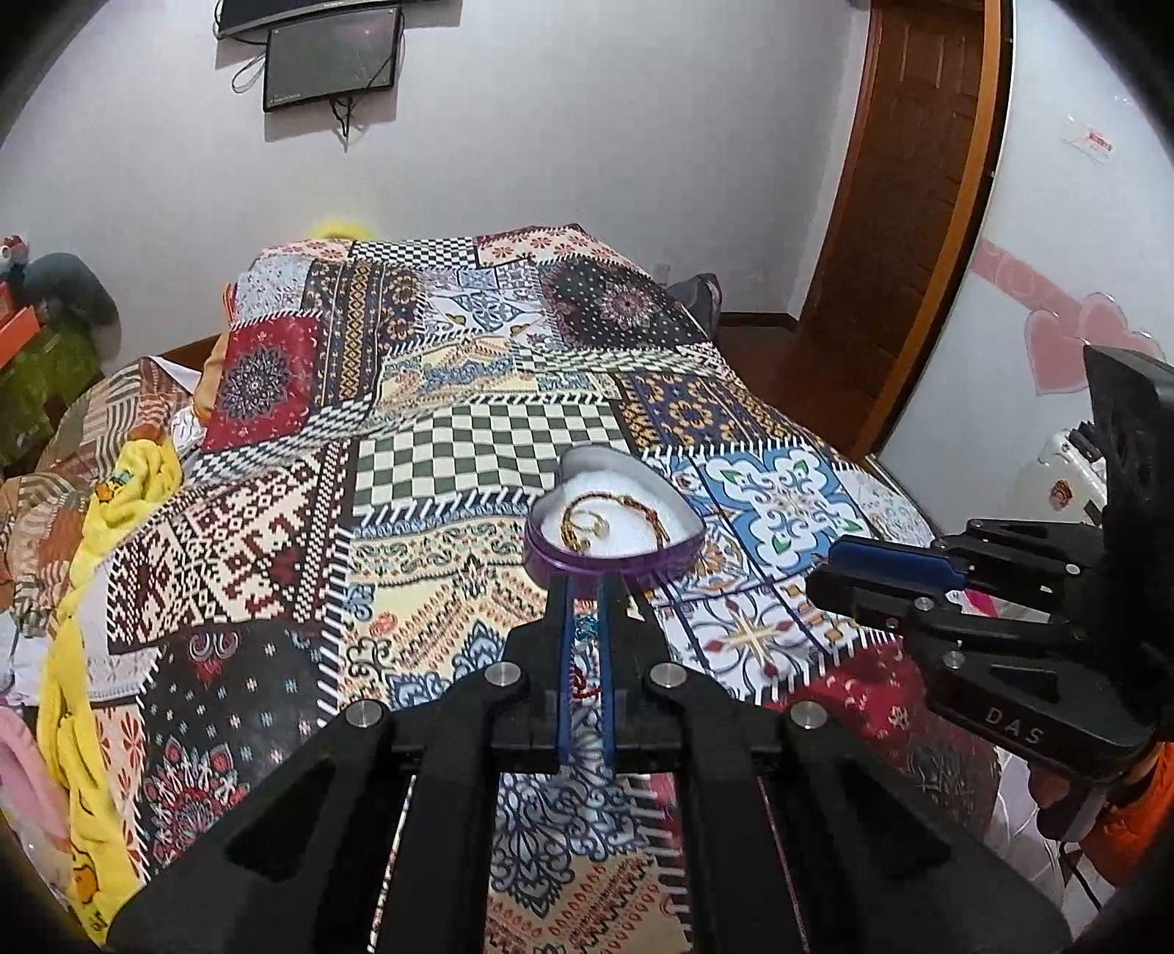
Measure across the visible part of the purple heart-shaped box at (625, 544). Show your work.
Real span ≈ 9.1 cm
Edges: (542, 495), (680, 576)
Span in the image = sqrt((680 - 542)^2 + (576 - 495)^2) = 160 px
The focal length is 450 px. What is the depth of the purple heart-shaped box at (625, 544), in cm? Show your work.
Distance from the camera = focal length * real span / span in the image = 450 * 9.1 / 160 = 25.6 cm
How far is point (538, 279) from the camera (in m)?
0.731
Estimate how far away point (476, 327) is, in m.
0.594
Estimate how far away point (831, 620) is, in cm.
22.3
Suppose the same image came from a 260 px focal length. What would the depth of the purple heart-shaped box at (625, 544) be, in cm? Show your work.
Distance from the camera = focal length * real span / span in the image = 260 * 9.1 / 160 = 14.8 cm
